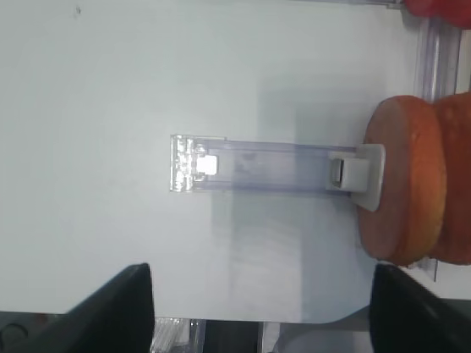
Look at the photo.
side-to-side offset of the bun halves at <444, 190> from fingertips
Answer: Right by 8.5 centimetres.
Measured only along the gripper's pointing direction, how far away from the fingertips is the bun halves at <444, 190>?
Answer: 7.5 centimetres.
